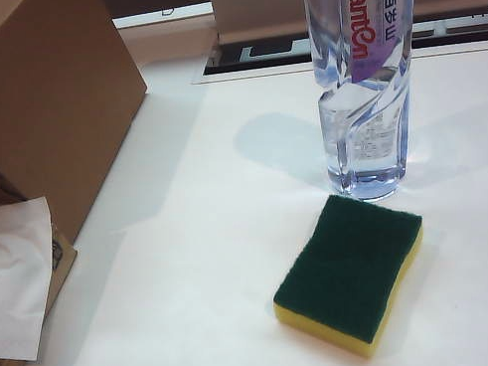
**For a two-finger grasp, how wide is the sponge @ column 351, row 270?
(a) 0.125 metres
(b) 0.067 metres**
b

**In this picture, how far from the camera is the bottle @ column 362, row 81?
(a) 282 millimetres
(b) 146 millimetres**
a

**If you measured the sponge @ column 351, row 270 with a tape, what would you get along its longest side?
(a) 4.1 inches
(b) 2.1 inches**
a

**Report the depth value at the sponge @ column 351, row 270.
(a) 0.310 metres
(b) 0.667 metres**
a

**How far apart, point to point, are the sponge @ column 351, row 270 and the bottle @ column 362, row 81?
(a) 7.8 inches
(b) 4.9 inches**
b

